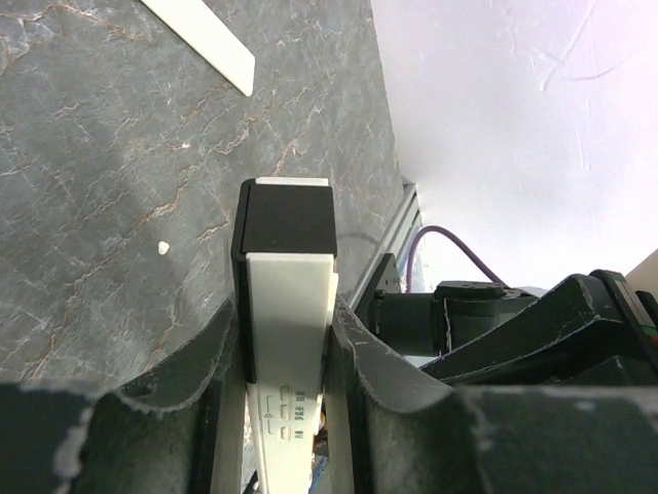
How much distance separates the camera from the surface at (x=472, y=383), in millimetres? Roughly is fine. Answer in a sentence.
In this image, the depth of the surface at (x=472, y=383) is roughly 174 millimetres.
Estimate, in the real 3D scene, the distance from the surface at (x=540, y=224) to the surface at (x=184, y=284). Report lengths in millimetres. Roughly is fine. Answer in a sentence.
Taking depth into account, the surface at (x=540, y=224) and the surface at (x=184, y=284) are 595 millimetres apart.
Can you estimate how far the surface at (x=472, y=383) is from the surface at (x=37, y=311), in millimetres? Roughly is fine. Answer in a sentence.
The Euclidean distance from the surface at (x=37, y=311) to the surface at (x=472, y=383) measures 161 millimetres.
